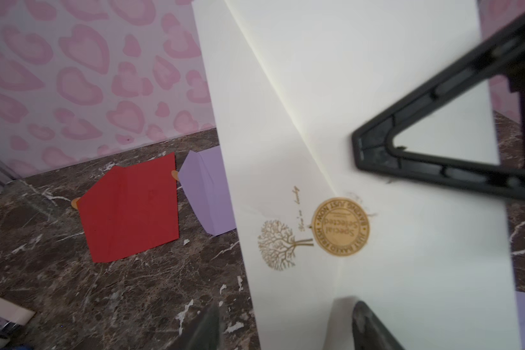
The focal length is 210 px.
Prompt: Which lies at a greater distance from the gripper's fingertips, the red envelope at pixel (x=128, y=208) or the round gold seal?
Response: The red envelope.

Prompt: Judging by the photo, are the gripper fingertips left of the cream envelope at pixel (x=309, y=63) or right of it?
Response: Left.

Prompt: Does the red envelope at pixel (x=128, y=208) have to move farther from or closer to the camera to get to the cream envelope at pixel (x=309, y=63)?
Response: Closer.

